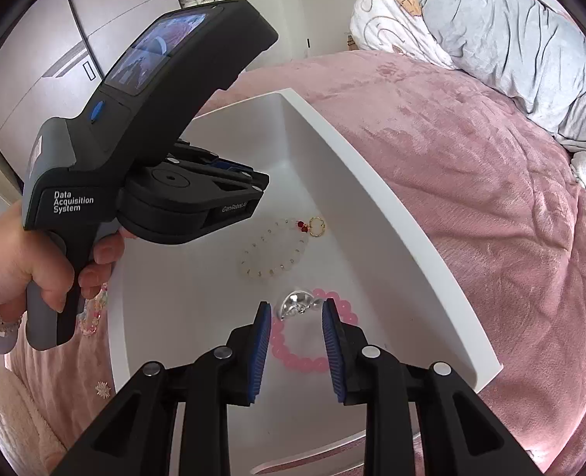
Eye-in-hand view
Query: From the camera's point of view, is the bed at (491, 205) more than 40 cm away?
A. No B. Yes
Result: A.
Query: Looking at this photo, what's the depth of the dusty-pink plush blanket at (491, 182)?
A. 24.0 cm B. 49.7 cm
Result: A.
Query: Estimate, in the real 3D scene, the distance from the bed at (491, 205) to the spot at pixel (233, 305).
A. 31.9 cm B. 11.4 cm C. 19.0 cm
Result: A.
